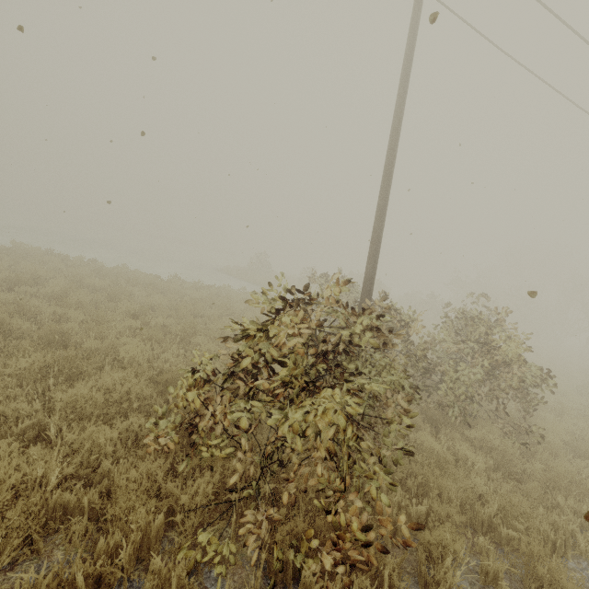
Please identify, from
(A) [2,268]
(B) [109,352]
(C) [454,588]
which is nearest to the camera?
(C) [454,588]

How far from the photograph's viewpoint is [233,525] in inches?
122

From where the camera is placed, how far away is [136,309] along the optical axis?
8.77m

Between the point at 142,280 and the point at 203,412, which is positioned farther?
the point at 142,280

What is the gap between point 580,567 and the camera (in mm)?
3805

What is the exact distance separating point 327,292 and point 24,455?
3.97m

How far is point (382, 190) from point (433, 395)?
18.5 feet

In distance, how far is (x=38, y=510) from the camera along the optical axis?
2824 mm

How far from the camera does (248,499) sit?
136 inches

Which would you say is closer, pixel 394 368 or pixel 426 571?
pixel 426 571

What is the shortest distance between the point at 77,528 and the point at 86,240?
32.6 meters

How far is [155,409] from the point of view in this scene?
3.71m

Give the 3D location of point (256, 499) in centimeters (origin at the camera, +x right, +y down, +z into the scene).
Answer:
(-46, 248, 356)

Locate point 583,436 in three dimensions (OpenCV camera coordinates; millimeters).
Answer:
(7893, 3878, 8031)

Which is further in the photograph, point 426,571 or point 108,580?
point 426,571

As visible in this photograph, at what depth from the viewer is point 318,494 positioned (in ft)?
12.1

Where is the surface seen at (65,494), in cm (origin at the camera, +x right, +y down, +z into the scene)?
(-238, 208, 307)

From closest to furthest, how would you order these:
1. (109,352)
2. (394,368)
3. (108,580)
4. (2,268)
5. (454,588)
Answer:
(108,580) → (454,588) → (394,368) → (109,352) → (2,268)

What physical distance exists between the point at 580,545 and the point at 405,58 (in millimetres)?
9766

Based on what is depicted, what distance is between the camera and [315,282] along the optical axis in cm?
1241

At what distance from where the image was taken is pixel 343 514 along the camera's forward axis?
2717 mm
